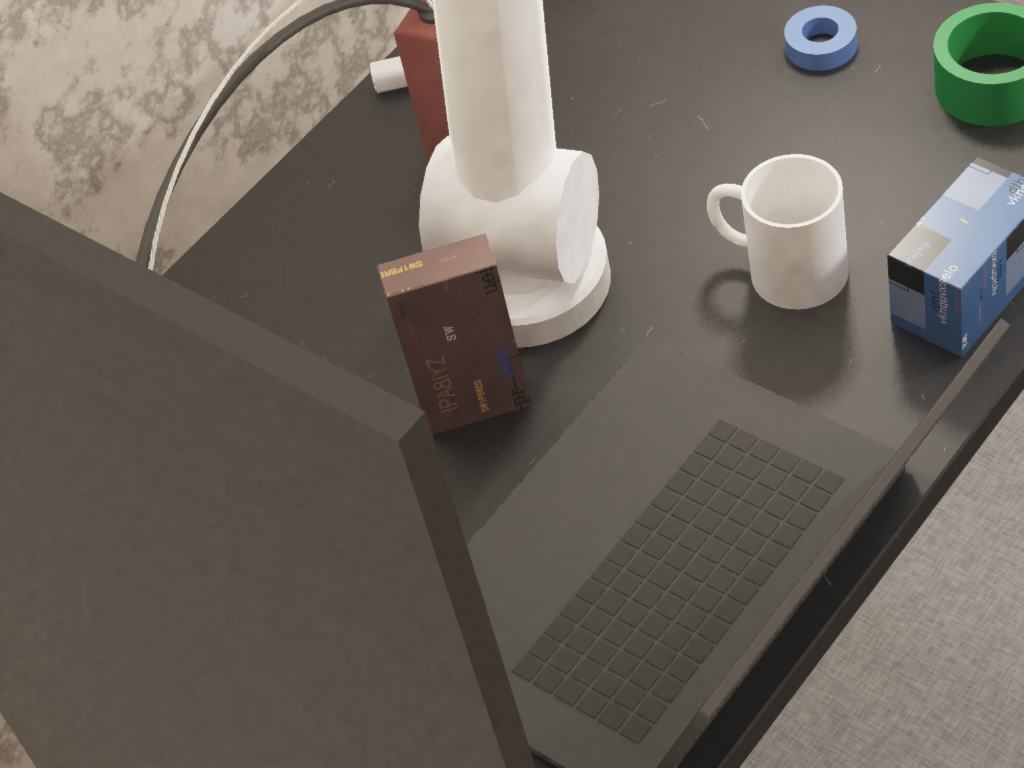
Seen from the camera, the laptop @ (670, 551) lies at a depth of 5.4 feet.
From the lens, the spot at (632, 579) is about 5.4 feet away.
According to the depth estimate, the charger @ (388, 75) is 6.6 feet from the camera.
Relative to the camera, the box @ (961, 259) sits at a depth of 5.6 feet.
